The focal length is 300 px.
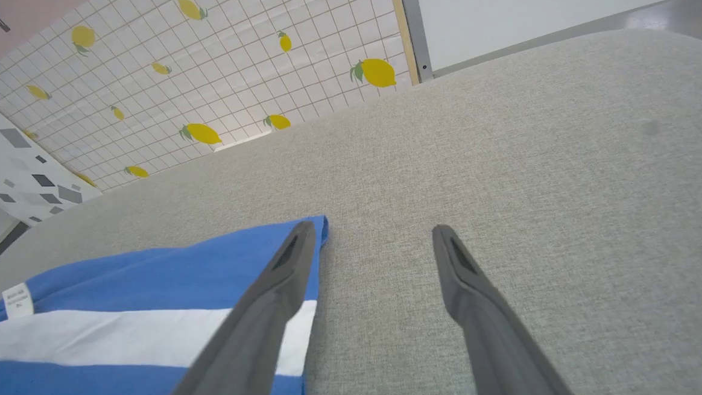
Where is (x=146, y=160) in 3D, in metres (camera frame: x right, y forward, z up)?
(-0.713, 1.059, 0.131)

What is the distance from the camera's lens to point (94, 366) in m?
0.179

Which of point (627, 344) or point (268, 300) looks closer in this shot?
point (268, 300)

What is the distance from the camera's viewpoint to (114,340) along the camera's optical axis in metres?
0.187

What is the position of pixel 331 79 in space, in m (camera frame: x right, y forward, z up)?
(-0.052, 0.838, 0.328)

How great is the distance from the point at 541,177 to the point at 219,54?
85.4 cm

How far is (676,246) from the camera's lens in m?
0.139

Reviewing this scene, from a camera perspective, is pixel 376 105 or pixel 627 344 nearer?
pixel 627 344

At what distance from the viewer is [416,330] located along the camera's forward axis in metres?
0.154

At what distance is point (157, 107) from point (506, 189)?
1.031 meters

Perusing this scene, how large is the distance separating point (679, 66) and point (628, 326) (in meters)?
0.256

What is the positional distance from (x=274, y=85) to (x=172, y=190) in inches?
22.25

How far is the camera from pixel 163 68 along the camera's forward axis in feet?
2.728

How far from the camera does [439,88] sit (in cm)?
33.9

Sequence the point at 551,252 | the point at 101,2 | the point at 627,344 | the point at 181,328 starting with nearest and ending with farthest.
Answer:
the point at 627,344 < the point at 551,252 < the point at 181,328 < the point at 101,2

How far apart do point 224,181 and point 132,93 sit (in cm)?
78.6

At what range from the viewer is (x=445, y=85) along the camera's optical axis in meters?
0.339

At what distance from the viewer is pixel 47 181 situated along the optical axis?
114.5 cm

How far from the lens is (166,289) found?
204 mm

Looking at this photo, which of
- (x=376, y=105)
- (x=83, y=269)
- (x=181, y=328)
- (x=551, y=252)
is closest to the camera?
(x=551, y=252)

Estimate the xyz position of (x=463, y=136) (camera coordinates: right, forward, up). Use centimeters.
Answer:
(9.6, 25.0, 5.2)

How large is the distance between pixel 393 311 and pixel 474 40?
1.001 meters

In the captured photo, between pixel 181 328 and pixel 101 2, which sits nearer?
pixel 181 328
